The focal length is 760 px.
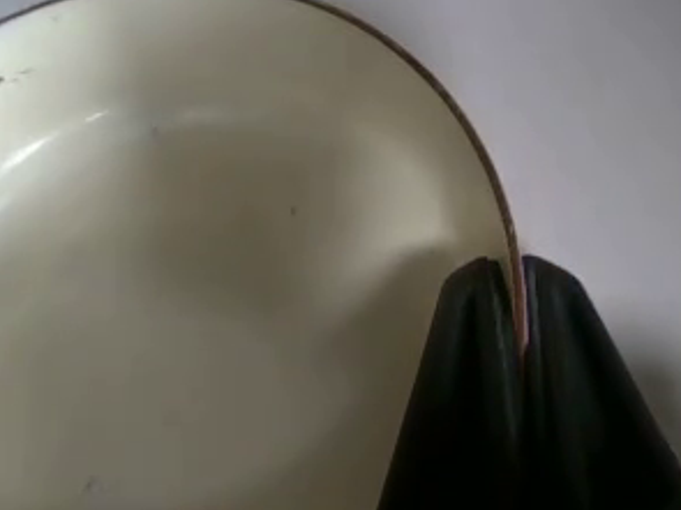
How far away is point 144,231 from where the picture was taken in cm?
19.7

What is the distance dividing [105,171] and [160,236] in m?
0.022

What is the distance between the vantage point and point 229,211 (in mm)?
191

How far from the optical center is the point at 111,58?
7.64 inches

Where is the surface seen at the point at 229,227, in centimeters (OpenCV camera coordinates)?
(-2.6, -0.6, 19.1)

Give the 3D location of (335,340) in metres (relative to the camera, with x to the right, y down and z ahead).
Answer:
(0.000, 0.020, 0.174)

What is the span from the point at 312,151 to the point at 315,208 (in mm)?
14

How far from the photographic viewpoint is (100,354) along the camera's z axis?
0.634 ft

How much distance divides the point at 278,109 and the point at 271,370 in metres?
0.062

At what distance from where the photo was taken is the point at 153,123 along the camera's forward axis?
199 millimetres

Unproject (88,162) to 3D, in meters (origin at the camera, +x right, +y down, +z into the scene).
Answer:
(-0.062, -0.023, 0.203)

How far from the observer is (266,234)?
0.187 meters

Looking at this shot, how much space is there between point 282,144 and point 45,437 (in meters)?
0.090

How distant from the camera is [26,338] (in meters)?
0.198

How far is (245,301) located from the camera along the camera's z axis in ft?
0.613

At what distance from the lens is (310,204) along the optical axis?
0.601 feet

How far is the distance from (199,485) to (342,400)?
0.040 m

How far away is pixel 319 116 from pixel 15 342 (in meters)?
0.094
